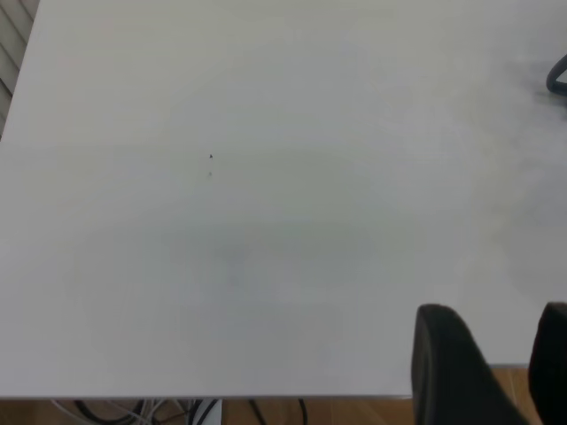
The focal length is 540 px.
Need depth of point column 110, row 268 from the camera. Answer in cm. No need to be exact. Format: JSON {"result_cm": 49}
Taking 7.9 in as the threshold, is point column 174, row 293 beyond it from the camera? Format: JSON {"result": true}
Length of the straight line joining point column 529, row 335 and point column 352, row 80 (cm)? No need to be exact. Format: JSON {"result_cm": 31}
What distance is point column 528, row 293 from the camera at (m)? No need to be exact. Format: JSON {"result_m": 0.48}
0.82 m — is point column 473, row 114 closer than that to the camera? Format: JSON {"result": true}
